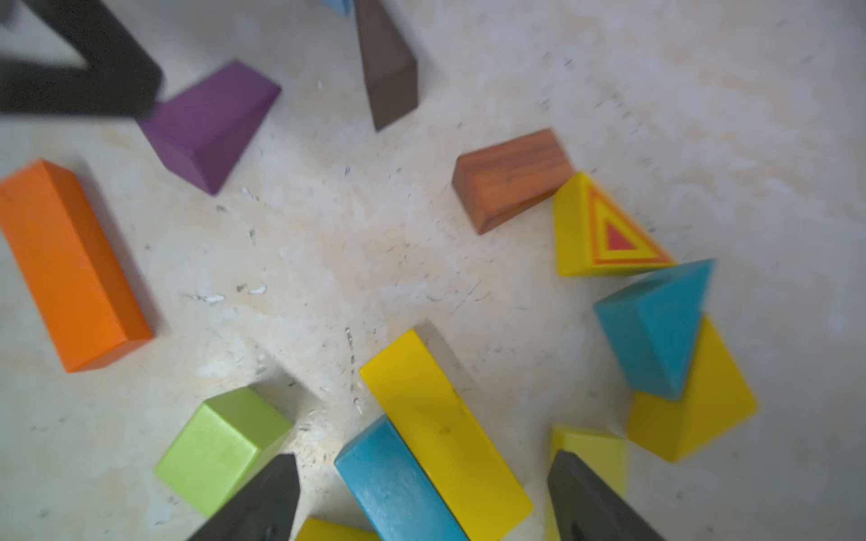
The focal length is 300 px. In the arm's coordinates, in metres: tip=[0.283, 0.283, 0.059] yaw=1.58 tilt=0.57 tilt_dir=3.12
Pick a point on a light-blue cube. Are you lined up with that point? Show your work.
Light-blue cube: at (407, 511)
Where the gripper would land: (427, 423)
Gap right in the image ≈ -0.008 m
Gap up in the image ≈ -0.033 m
Image right, in the arm's axes = (cos(yaw), sin(yaw)) = (cos(1.58), sin(1.58)) = (-0.009, 1.000)
Image up, in the arm's axes = (-sin(yaw), cos(yaw)) = (-1.000, -0.009)
Move = gap right * image right + gap up * image up = -0.008 * (-0.009, 1.000) + (-0.033) * (-1.000, -0.009) = (0.033, -0.008) m
Target = tip + move = (0.283, 0.283) + (0.033, -0.008) = (0.316, 0.275) m
Distance to move = sqrt(0.033^2 + (-0.008)^2) = 0.034 m
Lined up (within 0.02 m)? 0.034 >= 0.02, so no
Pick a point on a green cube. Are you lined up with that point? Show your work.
Green cube: at (232, 436)
Where the gripper would land: (427, 423)
Gap right in the image ≈ -0.073 m
Gap up in the image ≈ 0.000 m
Image right, in the arm's axes = (cos(yaw), sin(yaw)) = (cos(1.58), sin(1.58)) = (-0.009, 1.000)
Image up, in the arm's axes = (-sin(yaw), cos(yaw)) = (-1.000, -0.009)
Move = gap right * image right + gap up * image up = -0.073 * (-0.009, 1.000) + 0.000 * (-1.000, -0.009) = (0.001, -0.073) m
Target = tip + move = (0.283, 0.283) + (0.001, -0.073) = (0.284, 0.210) m
Distance to move = sqrt(0.001^2 + (-0.073)^2) = 0.073 m
Lined up (within 0.02 m)? 0.073 >= 0.02, so no
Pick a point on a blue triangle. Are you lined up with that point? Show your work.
Blue triangle: at (651, 314)
Where the gripper would land: (427, 423)
Gap right in the image ≈ 0.088 m
Gap up in the image ≈ 0.044 m
Image right, in the arm's axes = (cos(yaw), sin(yaw)) = (cos(1.58), sin(1.58)) = (-0.009, 1.000)
Image up, in the arm's axes = (-sin(yaw), cos(yaw)) = (-1.000, -0.009)
Move = gap right * image right + gap up * image up = 0.088 * (-0.009, 1.000) + 0.044 * (-1.000, -0.009) = (-0.045, 0.088) m
Target = tip + move = (0.283, 0.283) + (-0.045, 0.088) = (0.238, 0.371) m
Distance to move = sqrt((-0.045)^2 + 0.088^2) = 0.099 m
Lined up (within 0.02 m)? 0.099 >= 0.02, so no
